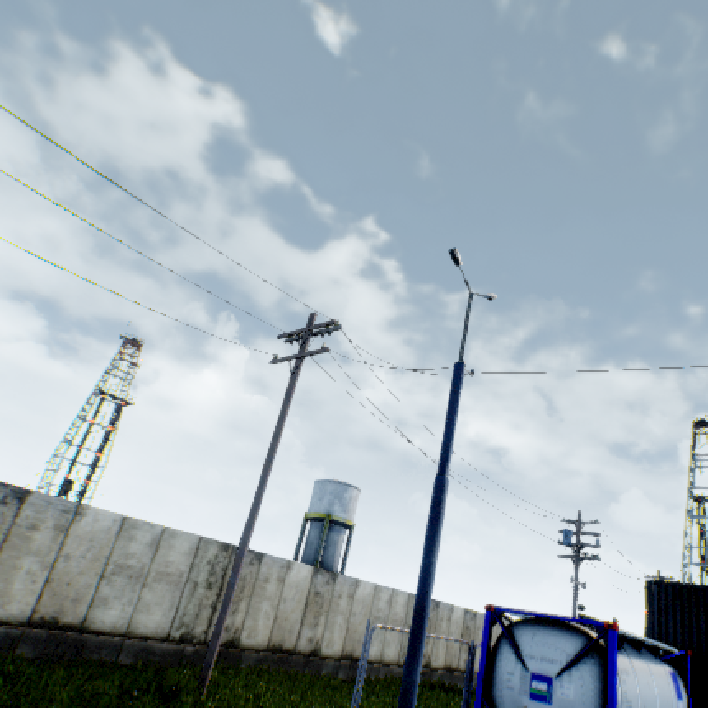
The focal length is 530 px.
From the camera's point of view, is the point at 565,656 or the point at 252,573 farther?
the point at 252,573

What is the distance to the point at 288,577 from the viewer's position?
1848 cm

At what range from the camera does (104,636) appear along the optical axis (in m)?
14.1

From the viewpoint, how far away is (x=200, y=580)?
16.2m

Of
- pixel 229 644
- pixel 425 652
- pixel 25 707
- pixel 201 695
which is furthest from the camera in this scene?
pixel 425 652

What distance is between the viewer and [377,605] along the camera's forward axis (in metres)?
21.4

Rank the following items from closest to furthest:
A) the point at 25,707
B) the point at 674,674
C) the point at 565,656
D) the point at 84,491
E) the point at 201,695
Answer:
1. the point at 25,707
2. the point at 565,656
3. the point at 201,695
4. the point at 674,674
5. the point at 84,491

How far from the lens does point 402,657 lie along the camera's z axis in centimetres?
2194

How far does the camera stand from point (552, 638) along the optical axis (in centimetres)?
1040

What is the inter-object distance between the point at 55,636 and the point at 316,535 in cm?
3230

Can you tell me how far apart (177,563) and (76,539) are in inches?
115

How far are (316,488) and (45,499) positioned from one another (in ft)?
111

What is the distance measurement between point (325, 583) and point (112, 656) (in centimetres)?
762

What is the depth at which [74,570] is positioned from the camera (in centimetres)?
1392

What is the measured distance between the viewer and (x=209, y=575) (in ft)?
53.9

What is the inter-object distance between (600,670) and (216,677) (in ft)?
31.8

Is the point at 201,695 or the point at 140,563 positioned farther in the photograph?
the point at 140,563

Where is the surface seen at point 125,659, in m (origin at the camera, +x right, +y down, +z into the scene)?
(-5.97, 8.26, 14.30)

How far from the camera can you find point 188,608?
15.8 m

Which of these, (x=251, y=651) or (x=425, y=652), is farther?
(x=425, y=652)

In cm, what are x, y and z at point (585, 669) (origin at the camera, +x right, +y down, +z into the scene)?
(466, 639, 969)

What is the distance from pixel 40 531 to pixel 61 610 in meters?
2.05

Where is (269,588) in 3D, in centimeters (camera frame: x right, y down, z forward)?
(-277, 811, 1784)
